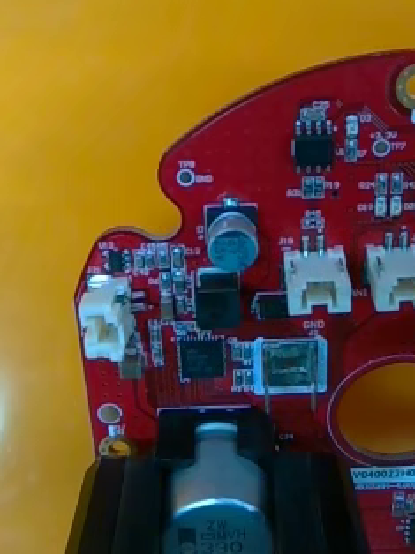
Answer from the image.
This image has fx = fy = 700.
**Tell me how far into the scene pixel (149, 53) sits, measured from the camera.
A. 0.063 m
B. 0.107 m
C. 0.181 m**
B

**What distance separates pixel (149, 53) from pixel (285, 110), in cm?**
2.6 cm.

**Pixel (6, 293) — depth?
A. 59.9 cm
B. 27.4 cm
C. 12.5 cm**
C

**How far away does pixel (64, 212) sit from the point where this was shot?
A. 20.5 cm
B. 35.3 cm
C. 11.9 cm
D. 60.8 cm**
C

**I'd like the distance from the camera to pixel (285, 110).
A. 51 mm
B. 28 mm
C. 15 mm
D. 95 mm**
D

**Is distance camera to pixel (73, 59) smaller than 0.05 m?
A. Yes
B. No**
B

